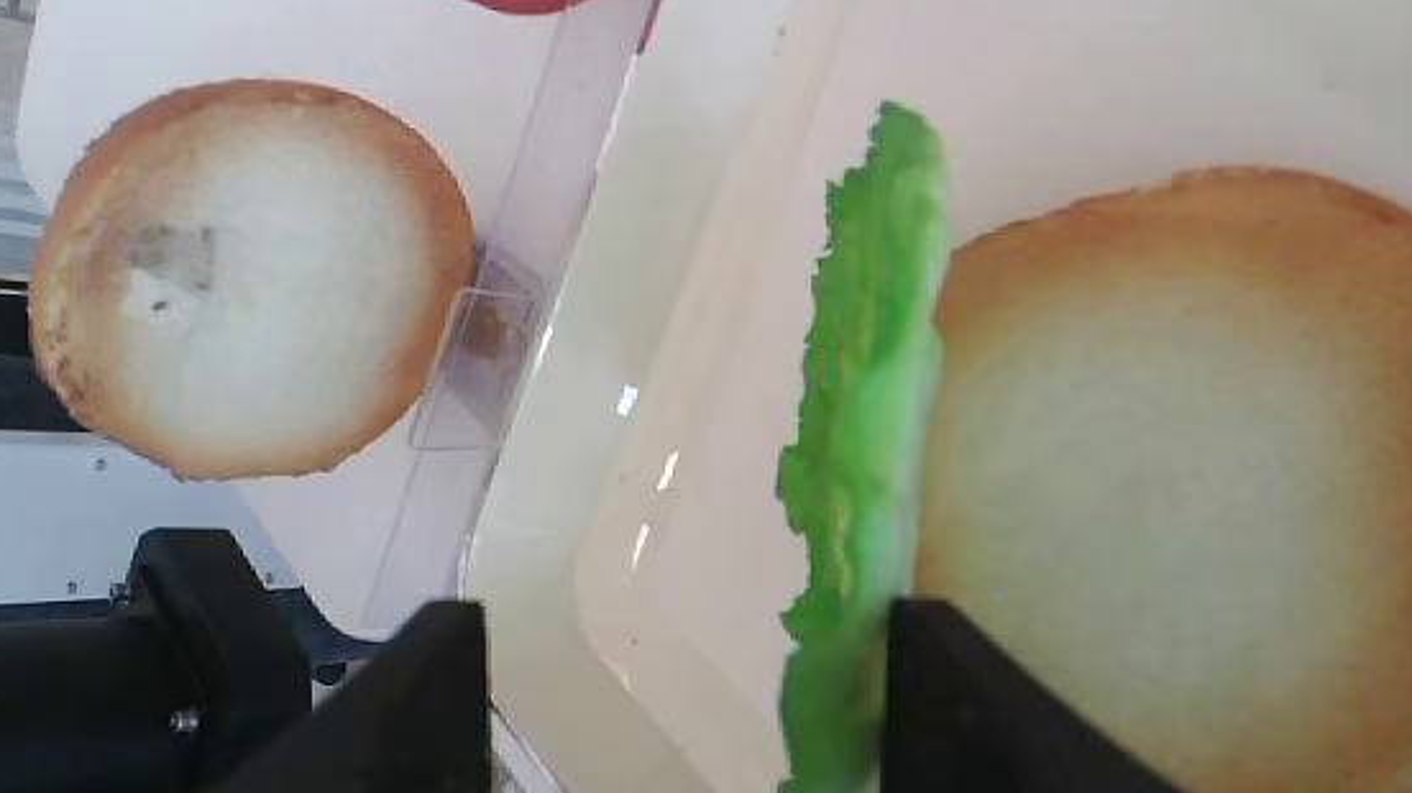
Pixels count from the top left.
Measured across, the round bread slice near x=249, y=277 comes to 4 inches.
